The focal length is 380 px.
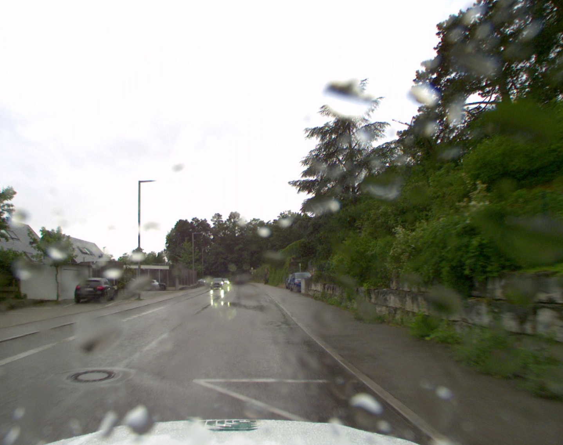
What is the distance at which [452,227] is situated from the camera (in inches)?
324

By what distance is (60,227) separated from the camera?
2179 cm

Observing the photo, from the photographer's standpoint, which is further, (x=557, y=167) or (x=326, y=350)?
(x=557, y=167)

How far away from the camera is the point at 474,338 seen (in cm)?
597

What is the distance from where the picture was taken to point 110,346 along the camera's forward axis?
7790 mm

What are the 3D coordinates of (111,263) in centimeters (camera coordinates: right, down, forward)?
(-1539, 353, 3219)

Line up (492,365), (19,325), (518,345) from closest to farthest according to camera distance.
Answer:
(492,365) < (518,345) < (19,325)

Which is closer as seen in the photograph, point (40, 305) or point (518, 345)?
point (518, 345)

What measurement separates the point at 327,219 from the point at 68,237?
1709cm

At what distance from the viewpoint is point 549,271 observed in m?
6.26

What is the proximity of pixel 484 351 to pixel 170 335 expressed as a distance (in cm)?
691

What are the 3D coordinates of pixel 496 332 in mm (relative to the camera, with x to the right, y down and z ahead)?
(3104, 1642, 6034)

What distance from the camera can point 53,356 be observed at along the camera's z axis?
6521 millimetres

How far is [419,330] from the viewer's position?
351 inches

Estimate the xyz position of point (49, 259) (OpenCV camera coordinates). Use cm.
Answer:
(-1312, 196, 1963)

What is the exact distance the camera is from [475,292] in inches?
316

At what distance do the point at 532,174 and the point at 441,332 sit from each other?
8314 mm

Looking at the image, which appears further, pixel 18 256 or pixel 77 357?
pixel 18 256

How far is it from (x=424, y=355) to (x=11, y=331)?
407 inches

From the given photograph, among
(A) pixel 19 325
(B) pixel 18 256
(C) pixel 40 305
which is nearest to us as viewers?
(A) pixel 19 325

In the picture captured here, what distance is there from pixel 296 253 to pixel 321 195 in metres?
16.5

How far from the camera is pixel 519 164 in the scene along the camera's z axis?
12.8m

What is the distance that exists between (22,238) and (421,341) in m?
20.3
